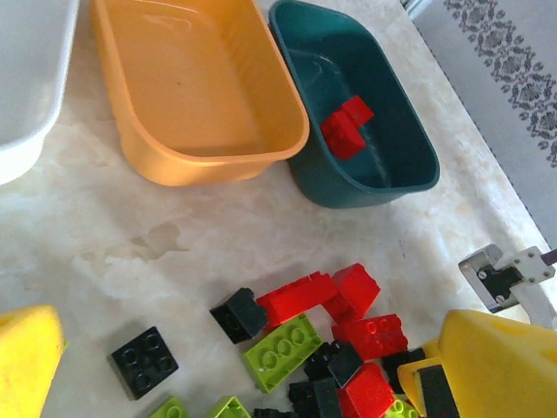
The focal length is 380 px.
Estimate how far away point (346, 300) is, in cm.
31.3
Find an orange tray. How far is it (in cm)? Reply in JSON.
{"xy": [207, 105], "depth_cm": 37.9}
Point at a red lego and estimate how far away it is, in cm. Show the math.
Pixel: (291, 301)
Endpoints: (289, 284), (303, 312)
Size in the image = √((303 - 289)² + (312 - 284)²) = 31 px
True size ≈ 2.3 cm
Depth = focal length · true size / size in the image = 380 · 2.3 / 31 = 28.2 cm
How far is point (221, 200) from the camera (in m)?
0.340
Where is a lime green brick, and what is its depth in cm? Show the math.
Pixel: (287, 347)
Endpoints: (269, 335), (295, 368)
Size in the image = √((295 - 269)² + (368 - 335)²) = 42 px
True size ≈ 3.1 cm
Depth = focal length · true size / size in the image = 380 · 3.1 / 42 = 28.0 cm
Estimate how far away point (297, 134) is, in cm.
33.6
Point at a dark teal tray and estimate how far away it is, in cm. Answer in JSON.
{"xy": [336, 61], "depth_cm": 50.6}
